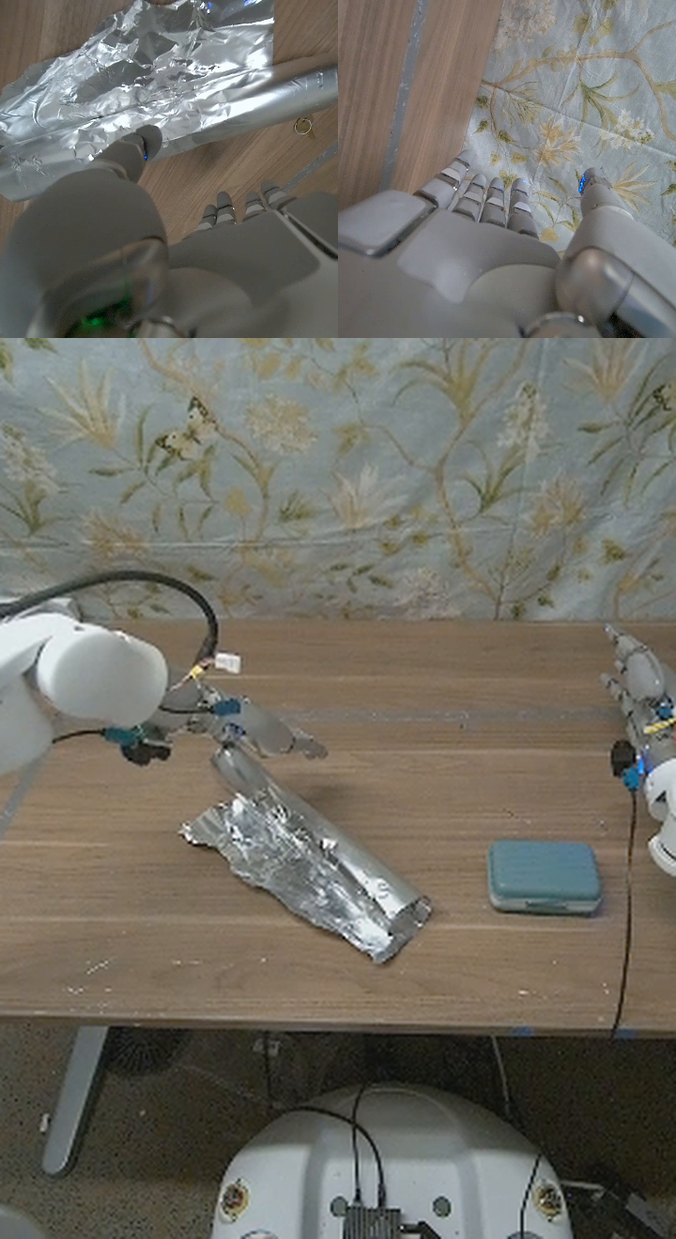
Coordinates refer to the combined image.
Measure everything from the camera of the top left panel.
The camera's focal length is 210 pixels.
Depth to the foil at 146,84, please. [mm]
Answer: 215mm
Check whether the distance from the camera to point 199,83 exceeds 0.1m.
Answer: yes
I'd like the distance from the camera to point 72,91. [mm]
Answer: 214mm
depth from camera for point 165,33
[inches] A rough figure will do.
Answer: 7in
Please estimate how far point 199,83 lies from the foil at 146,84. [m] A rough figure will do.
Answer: 0.05m
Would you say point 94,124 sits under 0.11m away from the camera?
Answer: no
